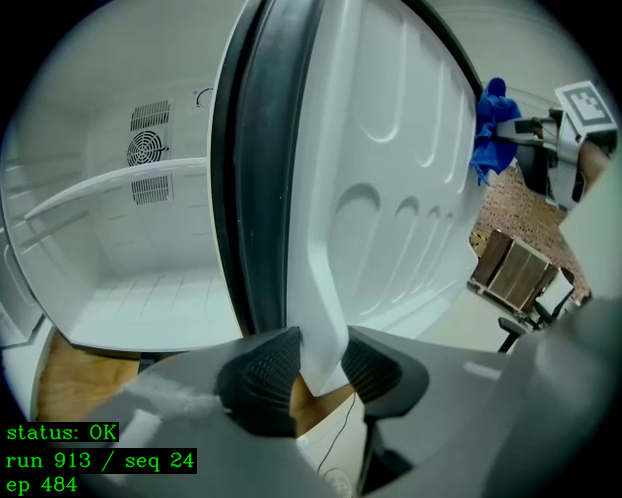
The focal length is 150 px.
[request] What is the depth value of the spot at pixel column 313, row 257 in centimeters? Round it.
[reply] 9 cm.
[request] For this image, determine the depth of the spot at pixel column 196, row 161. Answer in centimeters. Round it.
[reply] 20 cm.
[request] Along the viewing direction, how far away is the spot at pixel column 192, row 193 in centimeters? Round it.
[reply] 23 cm.
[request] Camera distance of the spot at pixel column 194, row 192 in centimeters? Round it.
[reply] 23 cm.
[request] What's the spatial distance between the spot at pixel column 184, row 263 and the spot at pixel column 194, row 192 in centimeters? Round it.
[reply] 16 cm.
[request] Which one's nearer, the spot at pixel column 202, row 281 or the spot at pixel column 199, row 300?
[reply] The spot at pixel column 199, row 300.
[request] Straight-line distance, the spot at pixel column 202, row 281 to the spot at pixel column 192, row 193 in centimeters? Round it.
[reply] 17 cm.
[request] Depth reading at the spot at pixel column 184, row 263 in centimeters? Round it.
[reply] 27 cm.
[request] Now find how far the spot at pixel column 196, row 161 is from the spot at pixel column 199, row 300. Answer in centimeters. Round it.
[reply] 25 cm.
